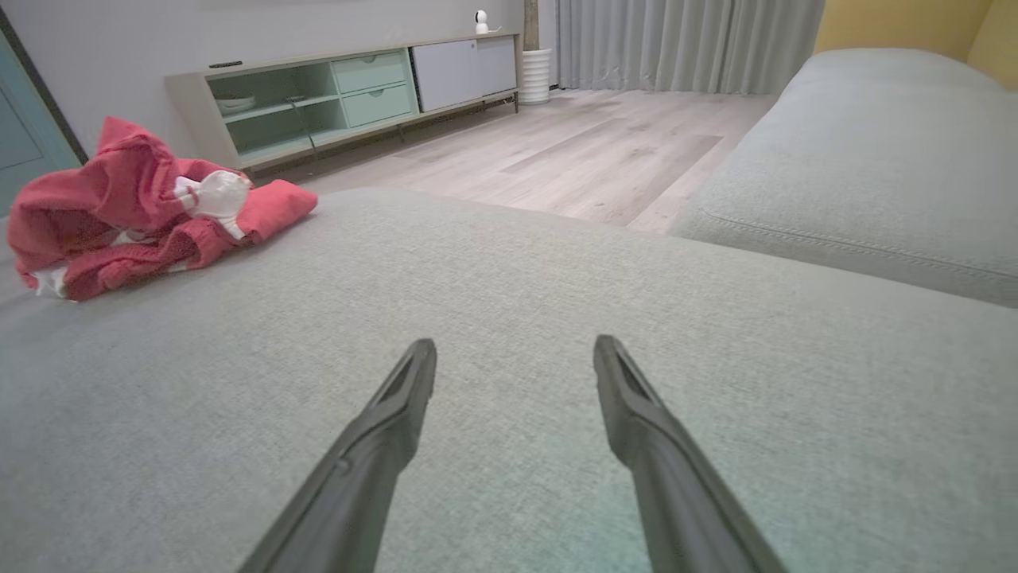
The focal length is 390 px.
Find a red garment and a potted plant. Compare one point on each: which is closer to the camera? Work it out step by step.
Red garment: pixel (90, 201), depth: about 28.6 cm
Potted plant: pixel (535, 94), depth: about 300.7 cm
Comparison: 28.6 < 300.7
Answer: red garment
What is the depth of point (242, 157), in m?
1.60
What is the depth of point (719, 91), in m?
2.92
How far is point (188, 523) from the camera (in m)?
0.15
